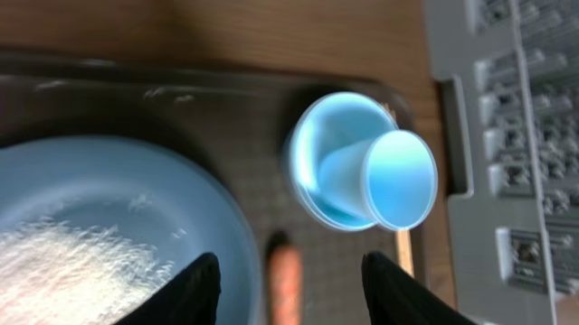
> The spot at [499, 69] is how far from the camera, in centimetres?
Around 32.3 centimetres
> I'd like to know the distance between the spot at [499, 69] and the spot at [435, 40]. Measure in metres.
Around 0.089 metres
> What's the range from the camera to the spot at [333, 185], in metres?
Around 0.254 metres
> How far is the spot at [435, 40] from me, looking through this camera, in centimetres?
Around 37.7 centimetres
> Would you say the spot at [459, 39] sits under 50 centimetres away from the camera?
Yes
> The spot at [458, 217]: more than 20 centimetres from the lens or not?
Yes
